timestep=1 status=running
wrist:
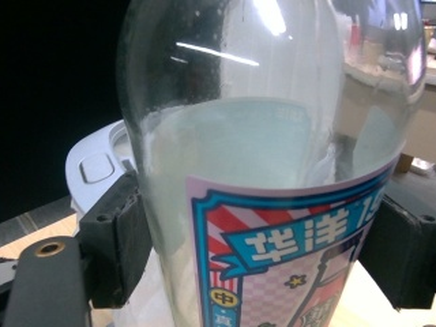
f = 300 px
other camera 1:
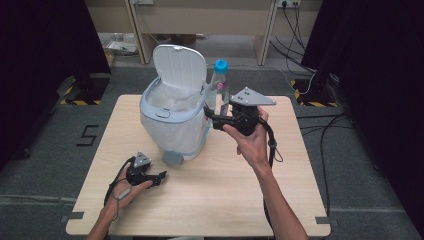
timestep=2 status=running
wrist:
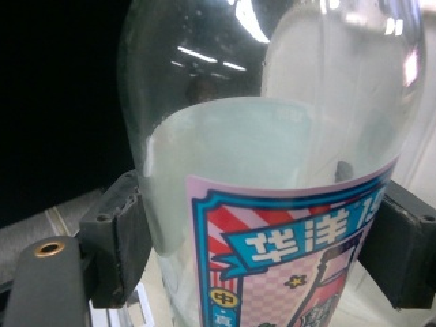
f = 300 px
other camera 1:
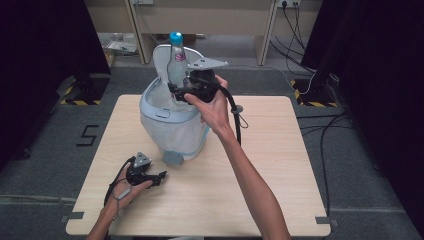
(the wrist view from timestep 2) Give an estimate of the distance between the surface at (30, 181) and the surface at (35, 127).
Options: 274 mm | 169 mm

274 mm

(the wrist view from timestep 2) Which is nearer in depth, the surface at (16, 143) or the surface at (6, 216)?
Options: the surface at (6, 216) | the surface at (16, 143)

the surface at (16, 143)

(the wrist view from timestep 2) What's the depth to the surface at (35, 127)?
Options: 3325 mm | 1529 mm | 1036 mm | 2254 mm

1036 mm

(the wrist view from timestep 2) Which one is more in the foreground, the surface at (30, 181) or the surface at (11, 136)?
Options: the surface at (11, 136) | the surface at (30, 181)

the surface at (11, 136)

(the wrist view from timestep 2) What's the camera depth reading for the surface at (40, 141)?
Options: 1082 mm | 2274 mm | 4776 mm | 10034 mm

1082 mm

